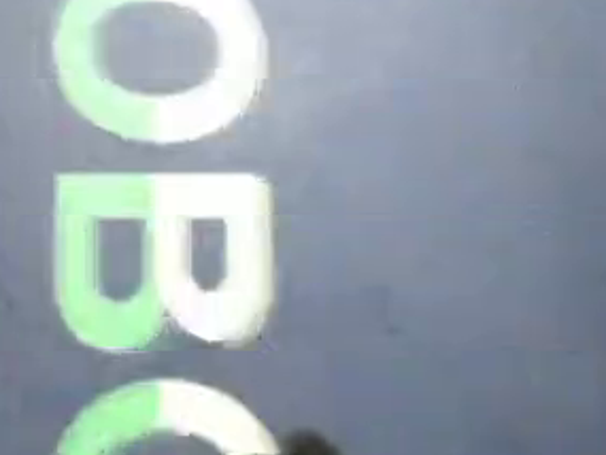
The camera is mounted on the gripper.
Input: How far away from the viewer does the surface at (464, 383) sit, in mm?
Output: 155 mm or so.
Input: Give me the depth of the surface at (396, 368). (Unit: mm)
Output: Around 151 mm.
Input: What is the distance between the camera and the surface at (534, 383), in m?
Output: Close to 0.160 m.
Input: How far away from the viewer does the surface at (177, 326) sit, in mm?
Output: The camera is 137 mm from the surface at (177, 326).
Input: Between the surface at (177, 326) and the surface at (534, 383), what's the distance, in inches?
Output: Estimated: 2.9 in.
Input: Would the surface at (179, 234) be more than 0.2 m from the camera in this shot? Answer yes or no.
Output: no
